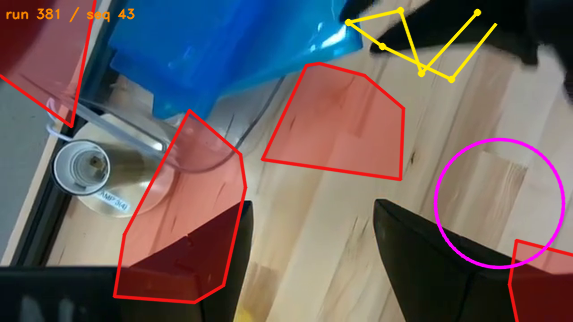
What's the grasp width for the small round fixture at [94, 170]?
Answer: 9.1 cm.
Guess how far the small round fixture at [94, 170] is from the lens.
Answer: 21.4 cm.
